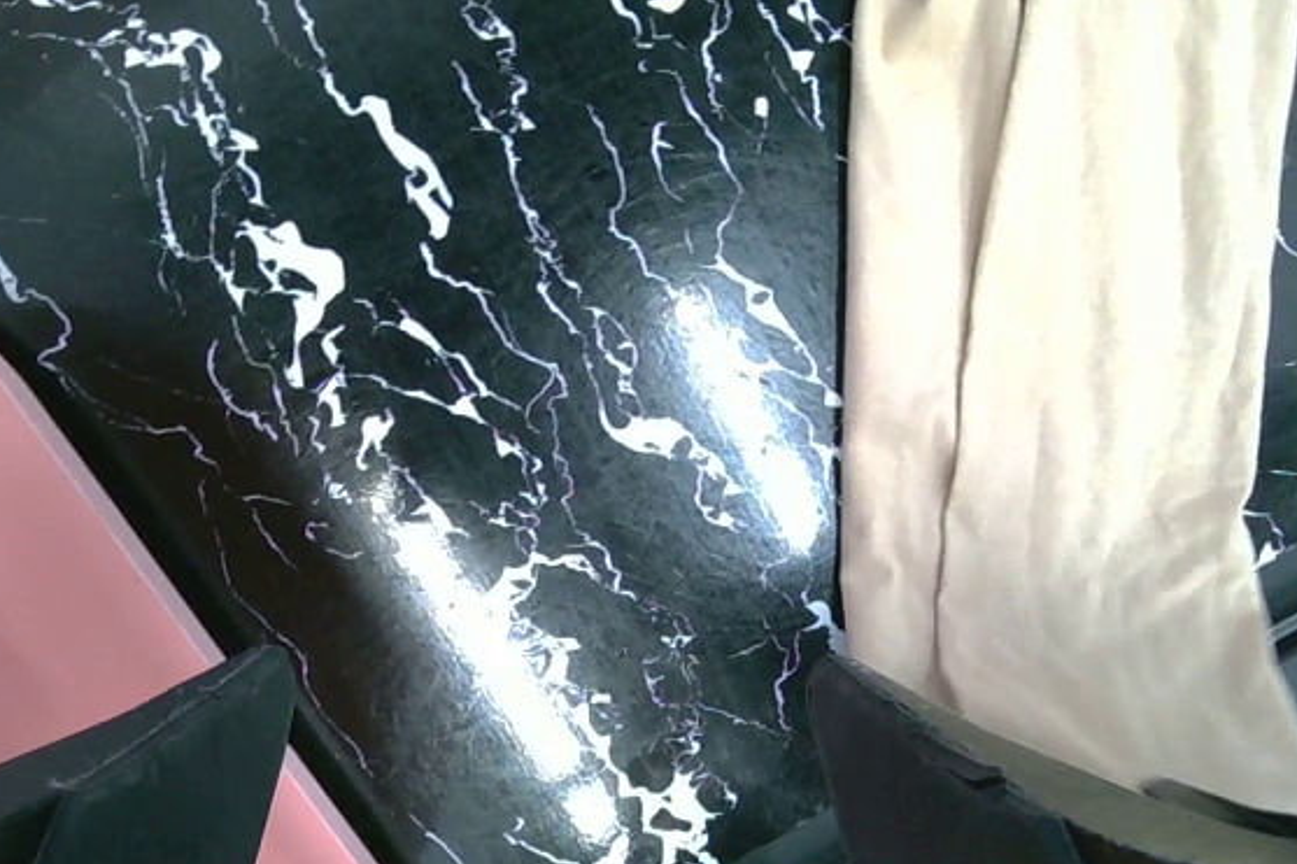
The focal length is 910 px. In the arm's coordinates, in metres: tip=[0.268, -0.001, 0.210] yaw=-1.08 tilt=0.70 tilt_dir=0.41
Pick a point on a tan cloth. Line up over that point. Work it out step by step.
Tan cloth: pixel (1062, 157)
Going straight down, the gripper lands at: (518, 525)
Offset right in the image ≈ 0.196 m
Offset up in the image ≈ 0.138 m
Image right, in the arm's axes = (cos(yaw), sin(yaw)) = (cos(-1.08), sin(-1.08)) = (0.471, -0.882)
Image up, in the arm's axes = (-sin(yaw), cos(yaw)) = (0.882, 0.471)
Move = offset right × image right + offset up × image up = 0.196 × (0.471, -0.882) + 0.138 × (0.882, 0.471) = (0.214, -0.108) m
Goal = tip + move = (0.268, -0.001) + (0.214, -0.108) = (0.482, -0.109) m
Length of the move = √(0.214² + (-0.108)²) = 0.240 m
Lined up already (within 0.02 m)? 0.240 ≥ 0.02, so no
